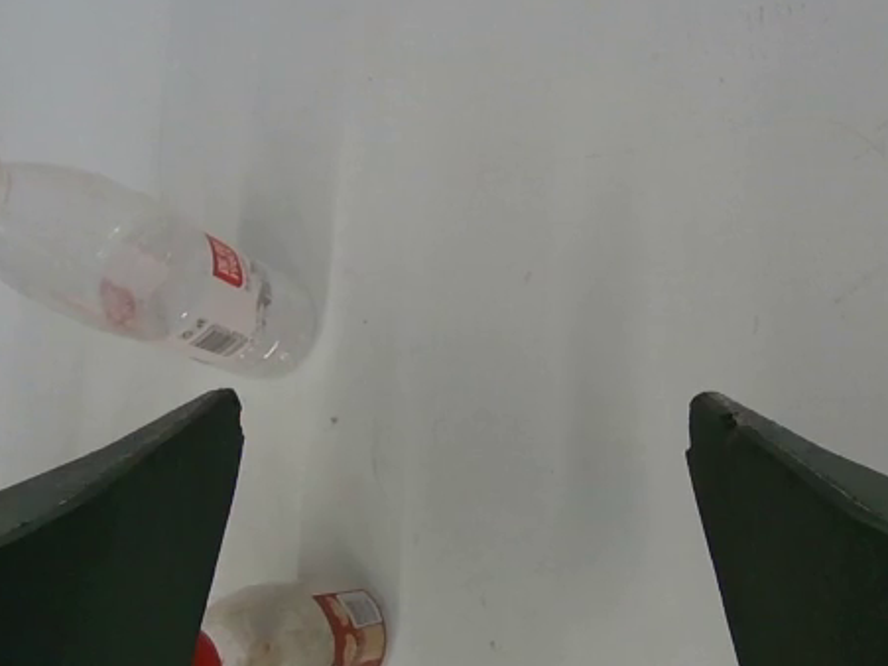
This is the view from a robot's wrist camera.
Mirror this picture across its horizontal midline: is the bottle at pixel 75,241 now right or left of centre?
Left
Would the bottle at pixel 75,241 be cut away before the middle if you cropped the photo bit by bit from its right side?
No
